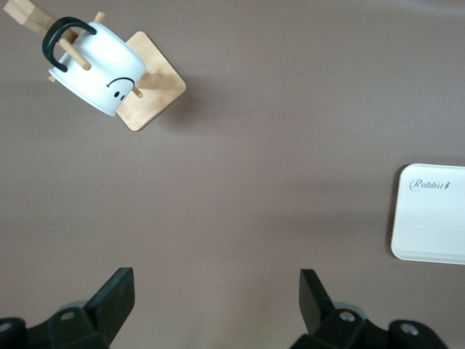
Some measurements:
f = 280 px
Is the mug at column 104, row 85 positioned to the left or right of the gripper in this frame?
left
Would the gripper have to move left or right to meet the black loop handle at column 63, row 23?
left
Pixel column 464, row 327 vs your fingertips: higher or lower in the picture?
lower
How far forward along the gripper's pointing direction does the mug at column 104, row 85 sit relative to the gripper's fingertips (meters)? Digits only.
0.209
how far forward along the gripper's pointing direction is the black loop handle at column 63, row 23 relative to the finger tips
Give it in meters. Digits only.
0.165
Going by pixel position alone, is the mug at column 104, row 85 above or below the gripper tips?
above
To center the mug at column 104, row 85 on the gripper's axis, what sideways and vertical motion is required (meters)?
left: 0.157 and up: 0.163
